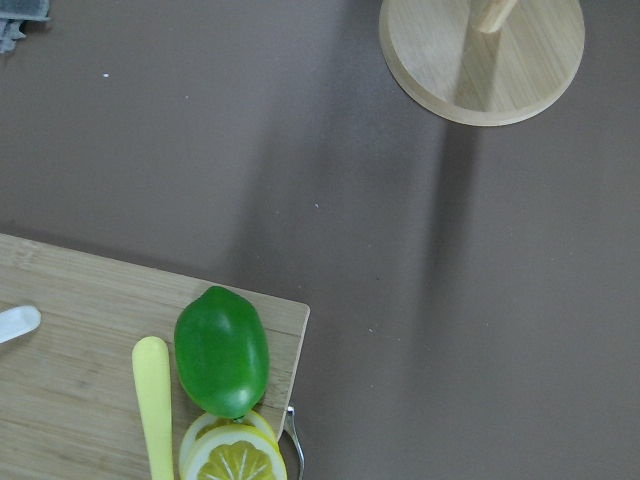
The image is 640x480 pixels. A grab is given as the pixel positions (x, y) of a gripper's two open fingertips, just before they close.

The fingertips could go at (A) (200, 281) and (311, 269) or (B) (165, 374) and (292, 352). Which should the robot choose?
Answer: B

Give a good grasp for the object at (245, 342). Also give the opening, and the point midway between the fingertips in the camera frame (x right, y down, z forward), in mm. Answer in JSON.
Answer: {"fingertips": [[168, 357], [287, 341]], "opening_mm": 70, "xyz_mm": [-55, 65, 272]}

